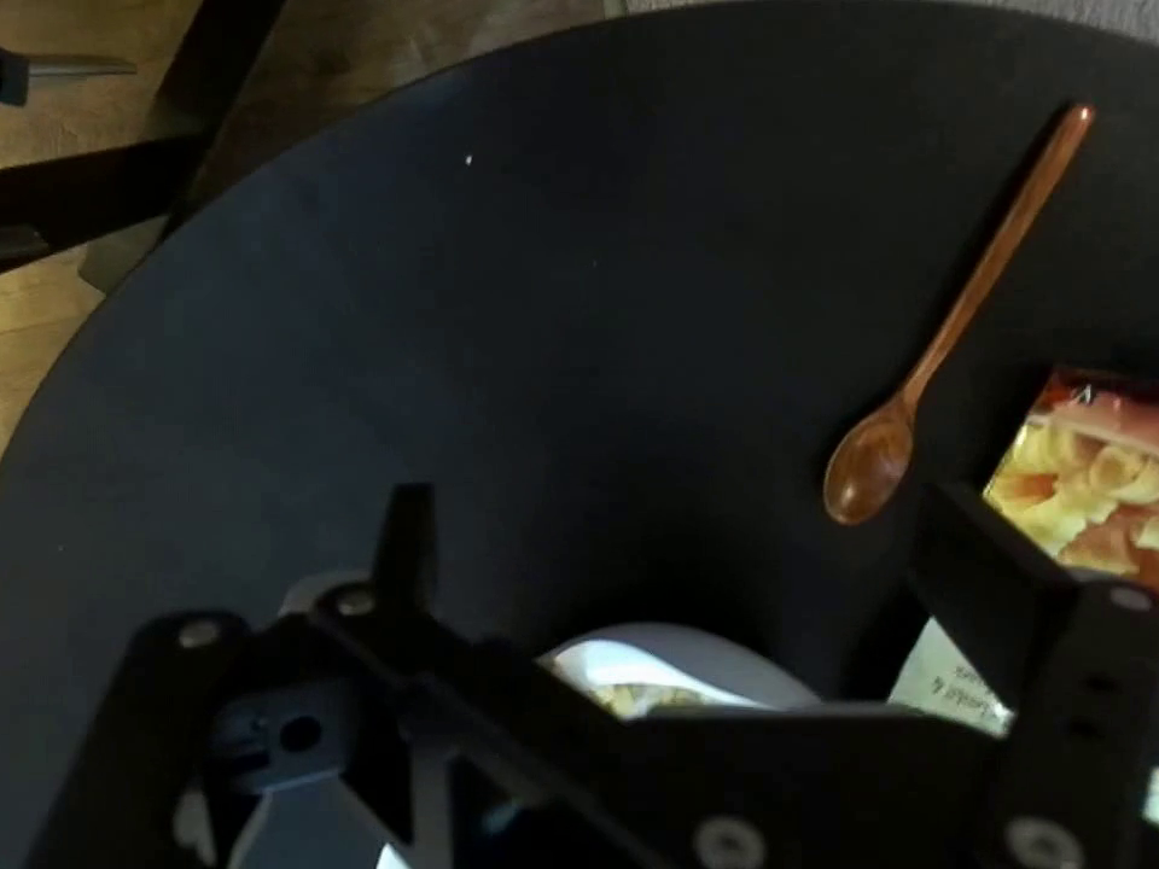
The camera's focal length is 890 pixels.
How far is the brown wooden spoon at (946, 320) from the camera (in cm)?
43.2
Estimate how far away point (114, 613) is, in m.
0.557
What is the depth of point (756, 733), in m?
0.094
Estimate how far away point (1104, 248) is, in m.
0.440
